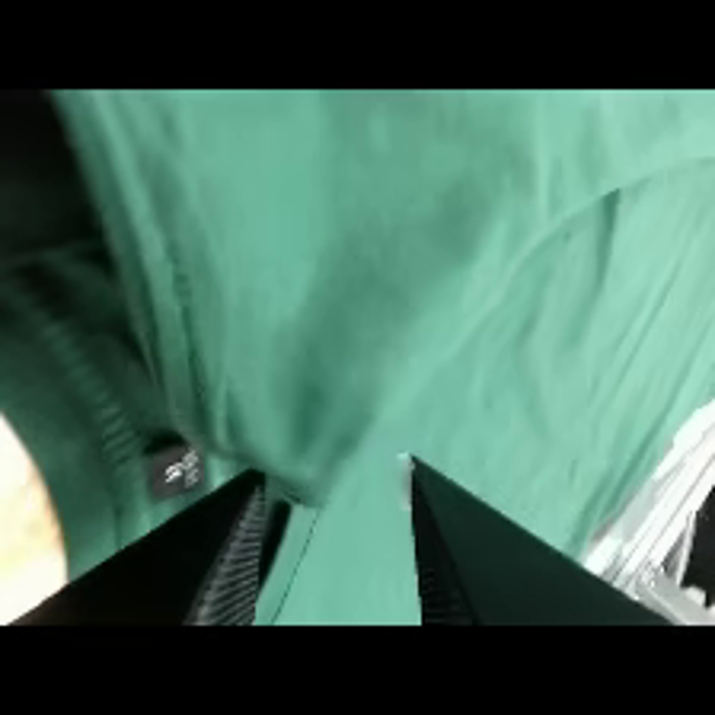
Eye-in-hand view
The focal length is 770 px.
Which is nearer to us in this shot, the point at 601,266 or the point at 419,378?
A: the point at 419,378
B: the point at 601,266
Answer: A
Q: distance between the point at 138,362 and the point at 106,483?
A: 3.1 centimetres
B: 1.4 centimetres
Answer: A
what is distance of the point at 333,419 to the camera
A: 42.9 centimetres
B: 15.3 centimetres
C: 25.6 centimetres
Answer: C
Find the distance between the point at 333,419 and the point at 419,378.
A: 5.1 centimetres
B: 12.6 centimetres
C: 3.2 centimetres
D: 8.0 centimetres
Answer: A
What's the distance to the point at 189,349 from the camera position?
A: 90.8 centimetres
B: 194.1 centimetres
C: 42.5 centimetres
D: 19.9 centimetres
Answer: D
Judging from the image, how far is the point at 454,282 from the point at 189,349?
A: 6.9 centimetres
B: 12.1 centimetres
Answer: B
